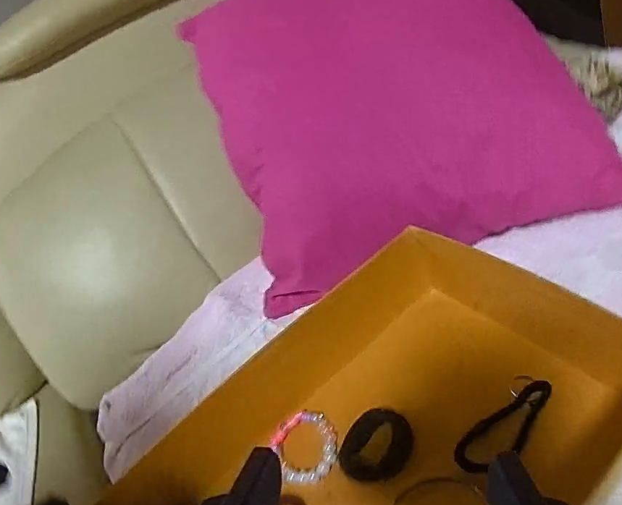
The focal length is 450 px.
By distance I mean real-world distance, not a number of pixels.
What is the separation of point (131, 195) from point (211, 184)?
8.6cm

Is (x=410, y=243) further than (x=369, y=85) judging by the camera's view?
No

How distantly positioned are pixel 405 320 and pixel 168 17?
21.55 inches

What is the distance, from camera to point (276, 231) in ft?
1.24

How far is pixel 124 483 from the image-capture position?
0.24m

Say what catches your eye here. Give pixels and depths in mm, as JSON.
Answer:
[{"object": "orange box", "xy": [547, 294], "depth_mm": 214}]

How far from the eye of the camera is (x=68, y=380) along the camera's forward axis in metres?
0.44

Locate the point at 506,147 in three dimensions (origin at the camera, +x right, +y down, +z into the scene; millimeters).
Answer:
(163, -97, 351)

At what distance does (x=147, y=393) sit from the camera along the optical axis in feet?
1.29

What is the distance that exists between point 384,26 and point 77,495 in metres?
0.54

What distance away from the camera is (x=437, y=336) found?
0.965 feet

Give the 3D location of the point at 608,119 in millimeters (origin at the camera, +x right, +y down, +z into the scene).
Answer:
(344, -181, 435)

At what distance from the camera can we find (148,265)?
17.13 inches

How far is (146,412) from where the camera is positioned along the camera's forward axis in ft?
1.25

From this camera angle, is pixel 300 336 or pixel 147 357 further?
pixel 147 357

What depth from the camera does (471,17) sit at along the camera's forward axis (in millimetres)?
393

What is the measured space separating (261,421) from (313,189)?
0.18 m

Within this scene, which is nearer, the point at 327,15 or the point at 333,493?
the point at 333,493
